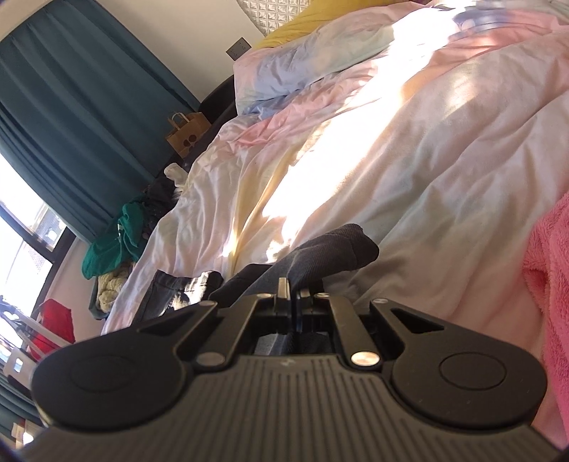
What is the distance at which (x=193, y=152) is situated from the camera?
3.654 ft

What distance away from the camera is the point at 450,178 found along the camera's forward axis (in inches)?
8.28

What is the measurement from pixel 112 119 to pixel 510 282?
195.8 cm

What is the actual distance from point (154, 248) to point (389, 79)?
1.999 ft

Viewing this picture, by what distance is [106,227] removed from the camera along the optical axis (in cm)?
136.4

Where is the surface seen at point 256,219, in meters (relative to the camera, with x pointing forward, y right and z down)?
(0.408, -0.052, -0.002)

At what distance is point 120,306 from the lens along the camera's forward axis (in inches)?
20.35

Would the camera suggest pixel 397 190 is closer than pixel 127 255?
Yes

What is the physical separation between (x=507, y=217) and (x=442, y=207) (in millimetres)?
60

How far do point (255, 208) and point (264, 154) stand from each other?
161 mm

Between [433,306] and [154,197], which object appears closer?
[433,306]

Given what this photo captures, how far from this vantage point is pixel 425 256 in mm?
187

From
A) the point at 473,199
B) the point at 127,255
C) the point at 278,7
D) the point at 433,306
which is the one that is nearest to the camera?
the point at 433,306

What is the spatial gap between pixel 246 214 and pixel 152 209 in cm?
97.6

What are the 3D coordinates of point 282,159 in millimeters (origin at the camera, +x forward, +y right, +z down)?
(455, -12, -106)

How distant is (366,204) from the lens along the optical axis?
27.4 cm

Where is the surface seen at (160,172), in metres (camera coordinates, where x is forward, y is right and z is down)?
(1.632, -0.876, -0.329)

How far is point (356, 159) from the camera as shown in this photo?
0.327 metres

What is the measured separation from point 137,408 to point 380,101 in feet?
1.419

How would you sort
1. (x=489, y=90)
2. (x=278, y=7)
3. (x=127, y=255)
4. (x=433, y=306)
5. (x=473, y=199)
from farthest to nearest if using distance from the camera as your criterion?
(x=127, y=255), (x=278, y=7), (x=489, y=90), (x=473, y=199), (x=433, y=306)

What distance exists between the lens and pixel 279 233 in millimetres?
352

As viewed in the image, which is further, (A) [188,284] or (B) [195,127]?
(B) [195,127]

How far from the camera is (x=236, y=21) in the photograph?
1093 millimetres
